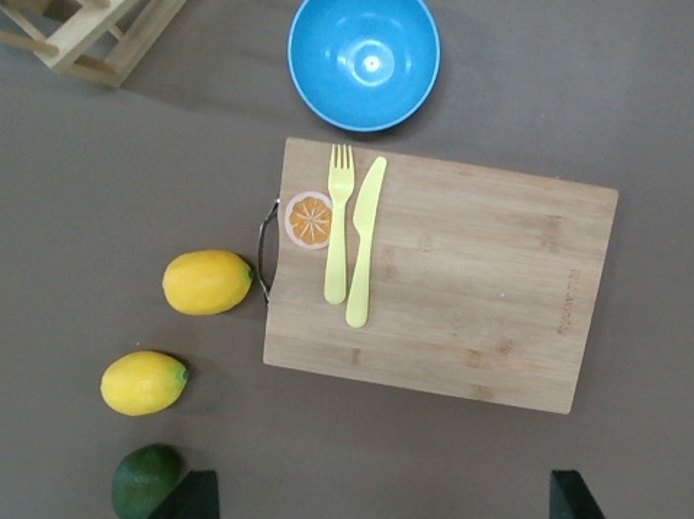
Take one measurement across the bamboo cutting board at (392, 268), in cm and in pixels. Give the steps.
Actual span ~ 32.4 cm
Edge pixels: (277, 250), (594, 302)
Apparent span = sqrt((594 - 277)**2 + (302 - 250)**2) = 321 px
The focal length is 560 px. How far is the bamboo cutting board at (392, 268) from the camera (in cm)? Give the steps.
Depth = focal length * actual span / apparent span = 560 * 32.4 / 321 = 56.5 cm
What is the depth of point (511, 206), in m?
0.55
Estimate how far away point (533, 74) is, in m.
0.54
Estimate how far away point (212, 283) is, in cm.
53.7
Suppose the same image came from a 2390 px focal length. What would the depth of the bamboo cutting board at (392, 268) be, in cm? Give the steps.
Depth = focal length * actual span / apparent span = 2390 * 32.4 / 321 = 241.2 cm
